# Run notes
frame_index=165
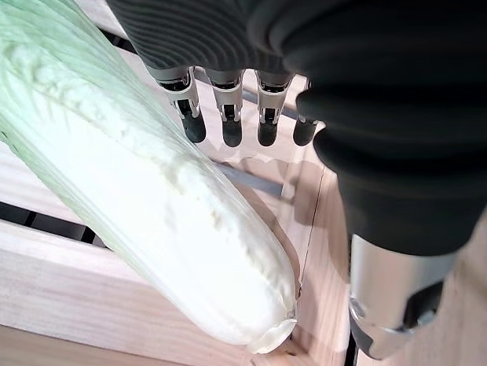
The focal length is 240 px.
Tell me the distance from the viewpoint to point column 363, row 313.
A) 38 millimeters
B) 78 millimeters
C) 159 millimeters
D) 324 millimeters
B
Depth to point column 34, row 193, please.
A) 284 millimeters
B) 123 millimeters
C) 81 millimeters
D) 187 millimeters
D
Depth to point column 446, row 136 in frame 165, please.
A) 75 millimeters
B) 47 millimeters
B
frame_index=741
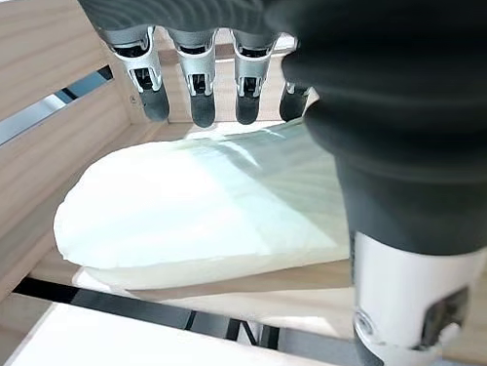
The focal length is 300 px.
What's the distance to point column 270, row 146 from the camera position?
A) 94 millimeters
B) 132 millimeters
B
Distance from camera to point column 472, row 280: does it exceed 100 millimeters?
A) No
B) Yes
A
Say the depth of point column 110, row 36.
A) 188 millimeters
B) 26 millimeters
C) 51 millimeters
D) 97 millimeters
D
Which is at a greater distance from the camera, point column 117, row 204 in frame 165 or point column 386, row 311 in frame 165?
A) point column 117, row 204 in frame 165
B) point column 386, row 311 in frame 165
A
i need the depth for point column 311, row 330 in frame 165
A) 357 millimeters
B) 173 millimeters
B
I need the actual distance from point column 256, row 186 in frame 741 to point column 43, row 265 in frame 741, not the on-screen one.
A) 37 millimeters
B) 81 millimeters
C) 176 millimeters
C
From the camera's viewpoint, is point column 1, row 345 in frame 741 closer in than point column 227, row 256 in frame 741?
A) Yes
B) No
B
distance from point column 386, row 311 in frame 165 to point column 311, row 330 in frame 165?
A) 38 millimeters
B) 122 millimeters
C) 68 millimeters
B
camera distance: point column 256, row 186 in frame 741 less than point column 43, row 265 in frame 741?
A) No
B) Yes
B
